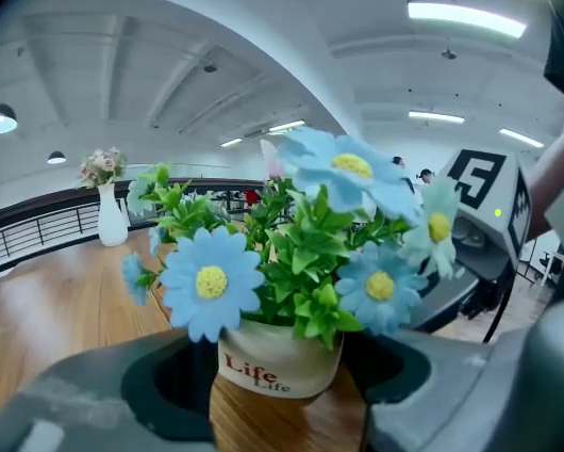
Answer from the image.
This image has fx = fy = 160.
Query: What depth does the camera see the small white pot located at (276, 357) at? Report lengths in inches. Leave out the unit.
Result: 3.0
Query: What depth does the camera see the spot at pixel (195, 366) at? Report lengths in inches. Leave out the unit.
Result: 2.4
Query: What depth does the camera see the spot at pixel (164, 252) at? Report lengths in inches. Leave out the unit.
Result: 14.5
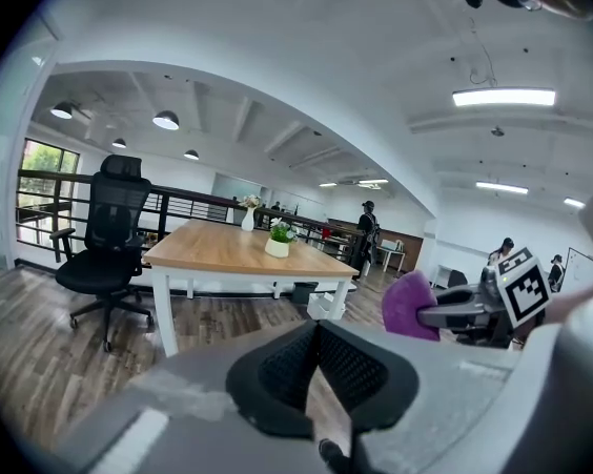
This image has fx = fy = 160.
Query: What depth does the camera see the potted plant located at (279, 239) at? Report lengths in inches. Leave out the unit.
Result: 32.6
Query: What depth does the camera see the spot at pixel (282, 150) at? Report lengths in inches. Leave out the unit.
Result: 212.0
Query: What depth does the camera see the spot at pixel (314, 206) at? Report lengths in inches. Leave out the unit.
Result: 261.4
